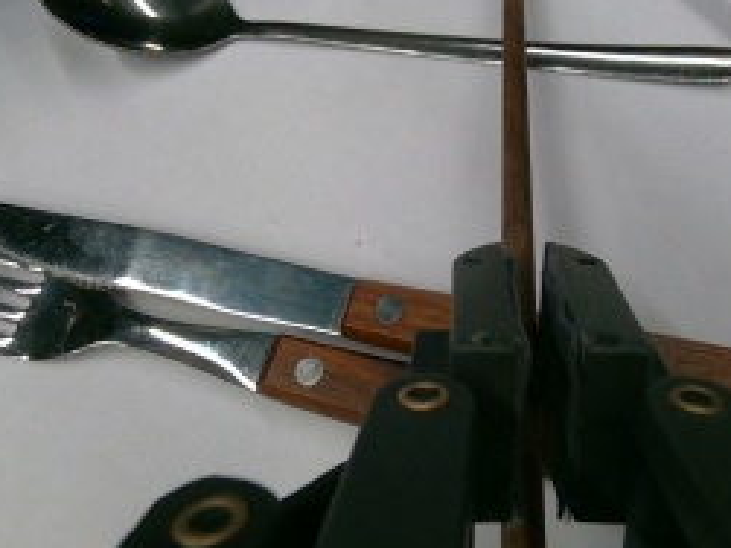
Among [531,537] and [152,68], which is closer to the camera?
[531,537]

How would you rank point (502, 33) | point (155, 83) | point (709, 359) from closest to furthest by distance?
1. point (709, 359)
2. point (502, 33)
3. point (155, 83)

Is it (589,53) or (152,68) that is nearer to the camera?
(589,53)

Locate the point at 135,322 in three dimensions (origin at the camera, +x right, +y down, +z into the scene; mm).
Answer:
(-50, 10, 149)

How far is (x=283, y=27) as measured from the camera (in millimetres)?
178

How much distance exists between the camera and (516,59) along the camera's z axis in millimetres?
152

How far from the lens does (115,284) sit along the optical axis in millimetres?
152

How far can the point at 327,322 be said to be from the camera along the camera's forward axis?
13.4 cm

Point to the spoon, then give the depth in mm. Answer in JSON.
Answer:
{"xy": [321, 33], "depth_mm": 174}

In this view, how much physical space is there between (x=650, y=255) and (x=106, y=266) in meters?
0.122

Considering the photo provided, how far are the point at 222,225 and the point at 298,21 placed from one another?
64mm

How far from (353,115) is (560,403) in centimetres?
10.5

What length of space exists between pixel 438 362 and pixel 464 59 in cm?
10.2

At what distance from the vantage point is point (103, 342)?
0.152 m

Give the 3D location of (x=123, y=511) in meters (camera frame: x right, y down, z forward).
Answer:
(-0.048, 0.048, 0.138)

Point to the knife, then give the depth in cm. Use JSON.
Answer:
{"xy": [278, 284], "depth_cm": 14.2}

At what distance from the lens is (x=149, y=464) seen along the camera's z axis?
0.461 ft

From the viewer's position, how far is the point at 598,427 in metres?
0.071

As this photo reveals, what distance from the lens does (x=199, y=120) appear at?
0.568 ft
